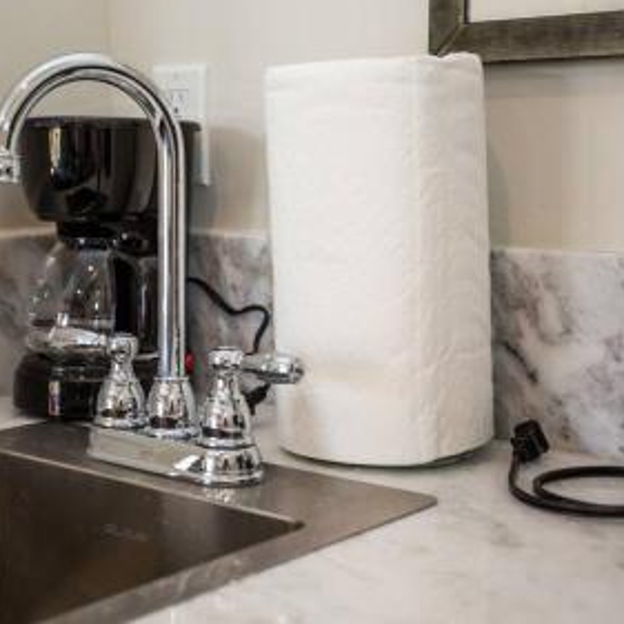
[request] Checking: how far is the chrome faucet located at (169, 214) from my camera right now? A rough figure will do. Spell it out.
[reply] five feet
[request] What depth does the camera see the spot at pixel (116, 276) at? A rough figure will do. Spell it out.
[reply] five feet
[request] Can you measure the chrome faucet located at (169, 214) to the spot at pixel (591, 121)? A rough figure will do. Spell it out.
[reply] one foot
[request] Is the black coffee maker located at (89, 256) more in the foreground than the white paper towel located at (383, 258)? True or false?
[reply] false
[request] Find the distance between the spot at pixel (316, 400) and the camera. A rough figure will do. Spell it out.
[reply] four feet
